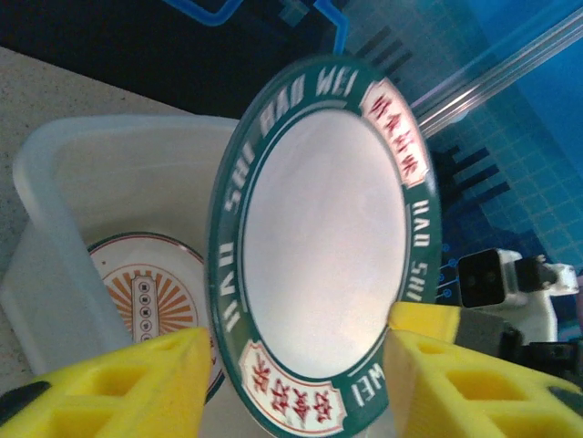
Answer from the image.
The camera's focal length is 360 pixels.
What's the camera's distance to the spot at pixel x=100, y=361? Around 7.0 cm.
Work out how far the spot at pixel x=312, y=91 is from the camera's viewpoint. Roughly 14.9 cm from the viewpoint.
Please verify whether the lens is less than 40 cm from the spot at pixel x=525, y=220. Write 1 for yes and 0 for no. 0
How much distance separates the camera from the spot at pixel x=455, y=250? 77.3 cm or so.
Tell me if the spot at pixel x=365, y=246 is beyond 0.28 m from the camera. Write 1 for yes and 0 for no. 0
